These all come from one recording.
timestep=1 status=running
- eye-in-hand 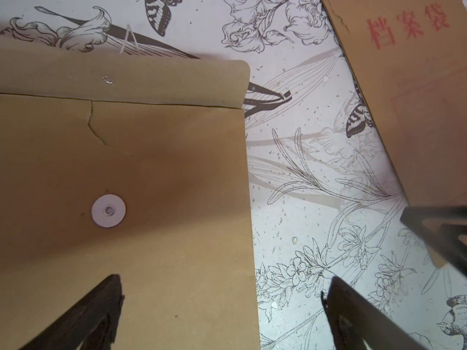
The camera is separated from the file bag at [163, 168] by 7.1 inches.
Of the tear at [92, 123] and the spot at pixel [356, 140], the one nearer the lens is the tear at [92, 123].
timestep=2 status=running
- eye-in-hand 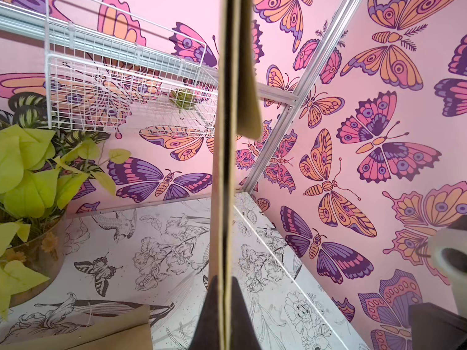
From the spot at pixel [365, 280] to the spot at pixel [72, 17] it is 34.9 inches.
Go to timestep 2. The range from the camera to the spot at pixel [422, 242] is 21.0 inches.
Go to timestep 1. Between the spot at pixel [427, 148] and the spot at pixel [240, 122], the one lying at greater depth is the spot at pixel [427, 148].
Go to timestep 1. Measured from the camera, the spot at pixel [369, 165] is 9.6 inches away.
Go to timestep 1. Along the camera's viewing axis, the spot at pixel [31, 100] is 6.1 inches out.
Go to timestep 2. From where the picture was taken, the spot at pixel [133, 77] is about 16.8 inches away.
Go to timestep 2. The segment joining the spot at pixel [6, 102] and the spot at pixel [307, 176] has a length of 30.6 inches.
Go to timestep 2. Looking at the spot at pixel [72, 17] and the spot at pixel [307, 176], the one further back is the spot at pixel [307, 176].
